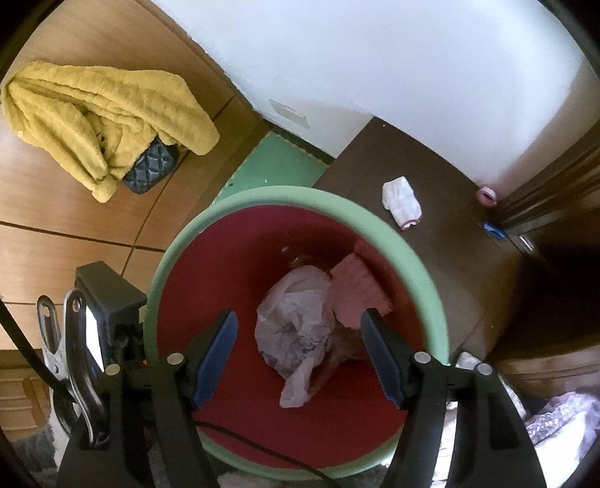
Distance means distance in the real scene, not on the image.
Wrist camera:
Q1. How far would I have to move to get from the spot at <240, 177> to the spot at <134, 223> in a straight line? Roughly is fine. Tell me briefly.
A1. ~23 in

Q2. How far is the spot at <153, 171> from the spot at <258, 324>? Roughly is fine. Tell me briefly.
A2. About 26 in.

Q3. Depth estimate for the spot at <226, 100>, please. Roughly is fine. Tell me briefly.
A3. About 30 in from the camera.

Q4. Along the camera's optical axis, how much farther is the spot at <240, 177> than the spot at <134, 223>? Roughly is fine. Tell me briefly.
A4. by 14 in

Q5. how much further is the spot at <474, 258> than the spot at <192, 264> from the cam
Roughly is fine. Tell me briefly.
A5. The spot at <474, 258> is farther by 4 in.

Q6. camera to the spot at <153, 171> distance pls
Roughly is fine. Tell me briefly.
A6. 25 in.

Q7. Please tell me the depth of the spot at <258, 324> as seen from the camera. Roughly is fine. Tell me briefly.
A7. That's 11 in.

